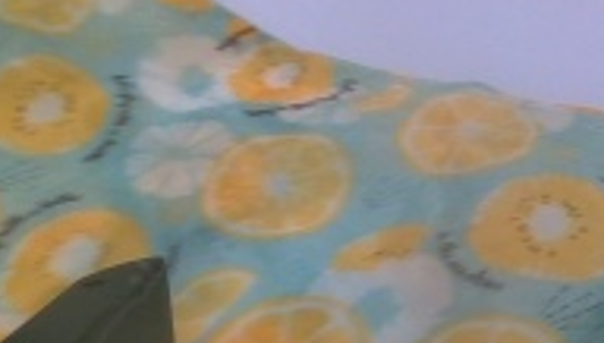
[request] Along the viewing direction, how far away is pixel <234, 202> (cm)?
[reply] I'd estimate 23.6 centimeters.
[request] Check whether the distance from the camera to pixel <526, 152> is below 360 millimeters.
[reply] Yes.
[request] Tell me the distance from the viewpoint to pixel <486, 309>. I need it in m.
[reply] Somewhere near 0.176 meters.
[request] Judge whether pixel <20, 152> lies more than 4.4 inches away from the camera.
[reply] Yes.
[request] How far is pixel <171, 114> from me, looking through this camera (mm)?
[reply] Somewhere near 283 millimeters.
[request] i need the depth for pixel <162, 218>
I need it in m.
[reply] Close to 0.236 meters.
